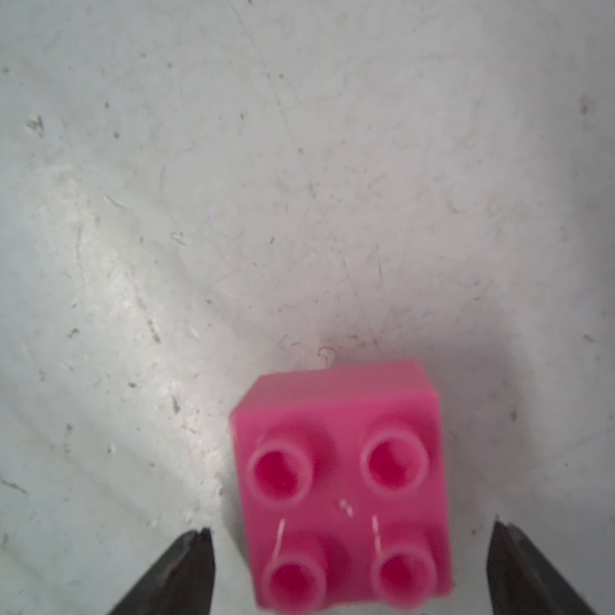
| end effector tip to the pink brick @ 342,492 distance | 31 mm |
